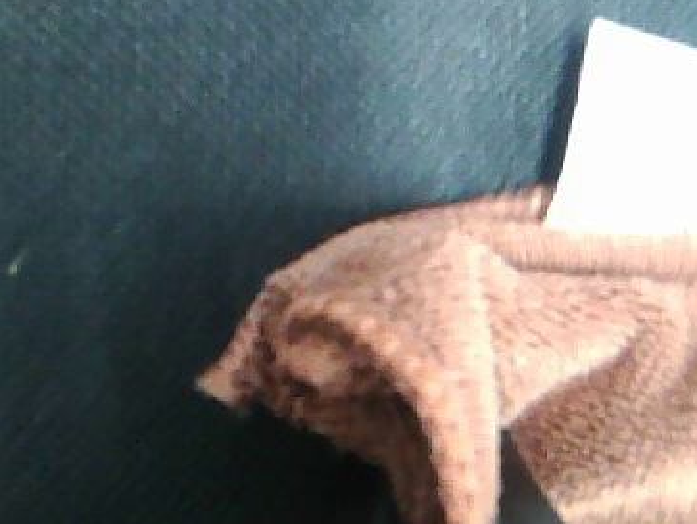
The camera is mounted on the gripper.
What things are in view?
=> A crumpled brown cloth, a white tag and a dark blue-green surface
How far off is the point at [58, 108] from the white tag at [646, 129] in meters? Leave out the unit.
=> 0.073
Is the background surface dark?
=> Yes, the background surface is dark.
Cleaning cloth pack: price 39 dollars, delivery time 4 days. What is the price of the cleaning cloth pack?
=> The cleaning cloth pack costs 39 dollars.
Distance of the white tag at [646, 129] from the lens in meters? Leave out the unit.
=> 0.124
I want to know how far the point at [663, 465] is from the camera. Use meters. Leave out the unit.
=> 0.119
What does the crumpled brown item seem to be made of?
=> Soft, fuzzy fabric
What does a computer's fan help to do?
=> Keep its parts cool
